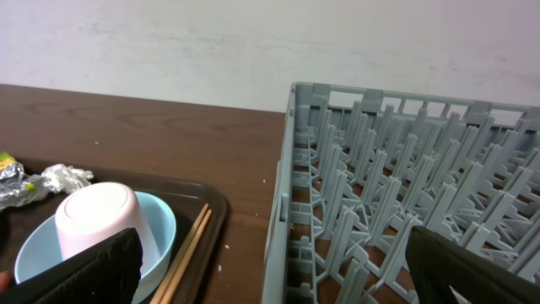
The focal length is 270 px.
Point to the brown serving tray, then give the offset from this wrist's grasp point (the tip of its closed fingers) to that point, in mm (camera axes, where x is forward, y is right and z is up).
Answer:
(218, 207), offset (252, -61, -37)

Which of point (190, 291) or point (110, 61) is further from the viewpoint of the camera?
point (110, 61)

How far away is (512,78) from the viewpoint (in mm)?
535

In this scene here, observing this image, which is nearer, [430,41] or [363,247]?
[363,247]

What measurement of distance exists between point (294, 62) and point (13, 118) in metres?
0.55

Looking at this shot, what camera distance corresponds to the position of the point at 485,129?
1.429 feet

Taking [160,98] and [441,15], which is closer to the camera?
[441,15]

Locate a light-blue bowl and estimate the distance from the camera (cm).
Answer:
(160,228), 26.7 cm

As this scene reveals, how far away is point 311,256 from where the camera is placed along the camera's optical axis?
27.4 cm

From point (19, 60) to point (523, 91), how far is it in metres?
1.08

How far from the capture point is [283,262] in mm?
166

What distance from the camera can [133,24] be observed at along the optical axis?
54.7 centimetres

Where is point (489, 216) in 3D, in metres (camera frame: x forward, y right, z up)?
(0.274, 0.225, -0.067)

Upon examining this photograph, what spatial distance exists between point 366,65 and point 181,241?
0.47 metres

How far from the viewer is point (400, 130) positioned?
44.1cm

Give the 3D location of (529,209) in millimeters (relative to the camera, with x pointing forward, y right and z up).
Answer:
(371, 358, -79)

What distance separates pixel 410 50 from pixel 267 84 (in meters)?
0.29

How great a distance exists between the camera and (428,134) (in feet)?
1.42

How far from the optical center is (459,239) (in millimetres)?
300

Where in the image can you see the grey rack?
(405, 194)

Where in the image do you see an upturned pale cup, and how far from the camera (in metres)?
(93,214), 0.206 metres
